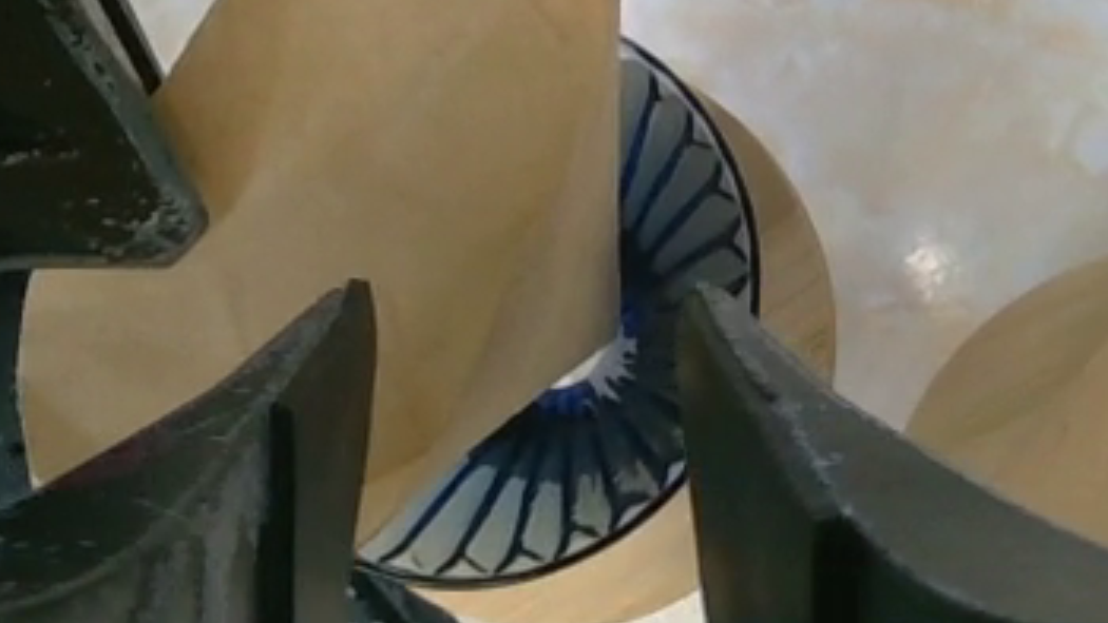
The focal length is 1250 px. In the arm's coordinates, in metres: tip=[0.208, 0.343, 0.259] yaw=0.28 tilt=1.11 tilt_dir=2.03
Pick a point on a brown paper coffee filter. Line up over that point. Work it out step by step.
Brown paper coffee filter: pixel (390, 105)
Where the gripper would land: (808, 365)
Error right in the image ≈ -0.038 m
Error up in the image ≈ 0.036 m
Image right, in the arm's axes = (cos(yaw), sin(yaw)) = (cos(0.28), sin(0.28)) = (0.961, 0.276)
Image up, in the arm's axes = (-sin(yaw), cos(yaw)) = (-0.276, 0.961)
Move = error right * image right + error up * image up = -0.038 * (0.961, 0.276) + 0.036 * (-0.276, 0.961) = (-0.046, 0.024) m
Target = tip + move = (0.208, 0.343) + (-0.046, 0.024) = (0.162, 0.367) m
Distance to move = sqrt((-0.046)^2 + 0.024^2) = 0.052 m
Lined up before moving (within 0.02 m)? 0.052 >= 0.02, so no
